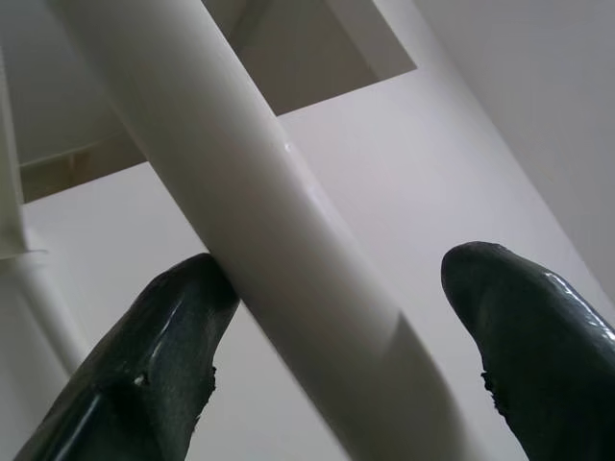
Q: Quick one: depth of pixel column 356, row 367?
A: 7.5 cm.
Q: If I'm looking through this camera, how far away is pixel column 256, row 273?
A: 7.9 cm.
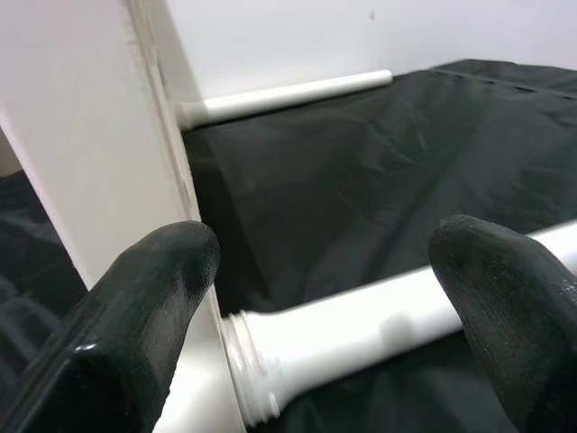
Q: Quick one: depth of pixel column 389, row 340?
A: 15.0 cm.
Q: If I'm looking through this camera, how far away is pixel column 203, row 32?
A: 50.7 cm.
